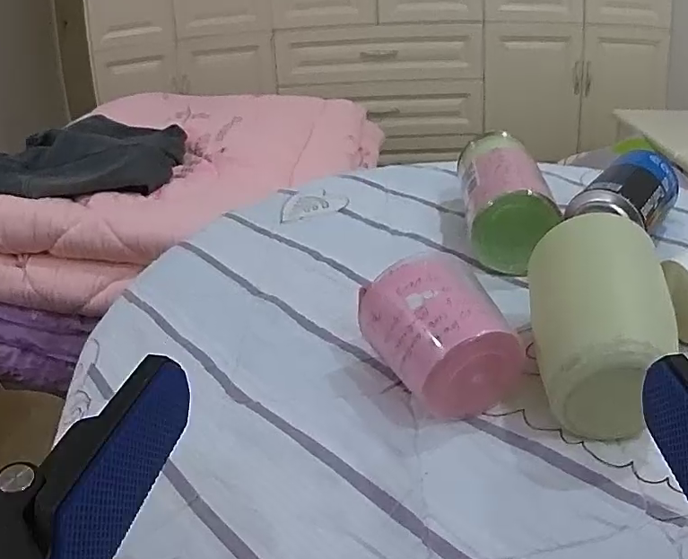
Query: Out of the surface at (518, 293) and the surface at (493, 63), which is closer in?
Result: The surface at (518, 293).
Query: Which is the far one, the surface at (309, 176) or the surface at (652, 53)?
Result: The surface at (652, 53).
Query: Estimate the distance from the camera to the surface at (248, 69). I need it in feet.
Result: 6.5 feet.
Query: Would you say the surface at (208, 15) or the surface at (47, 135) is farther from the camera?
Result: The surface at (208, 15).
